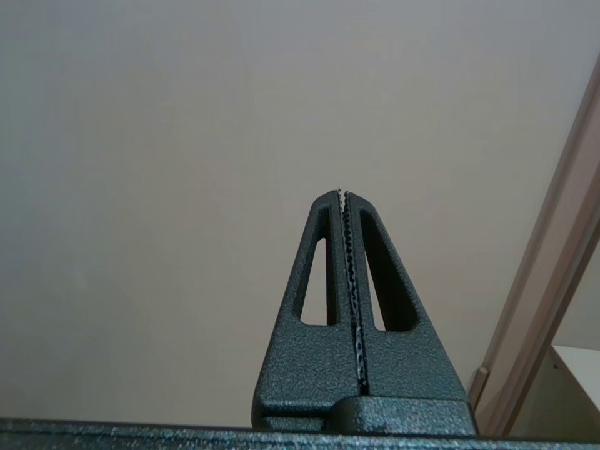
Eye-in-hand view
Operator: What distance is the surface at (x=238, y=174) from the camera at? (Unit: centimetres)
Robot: 53.4 cm
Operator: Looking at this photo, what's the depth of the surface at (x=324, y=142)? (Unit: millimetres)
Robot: 510 mm
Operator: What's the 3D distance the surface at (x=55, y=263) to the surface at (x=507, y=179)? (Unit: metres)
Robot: 0.658 m
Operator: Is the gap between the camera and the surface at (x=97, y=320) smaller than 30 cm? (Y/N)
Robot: N
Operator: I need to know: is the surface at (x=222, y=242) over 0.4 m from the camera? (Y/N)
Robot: Y
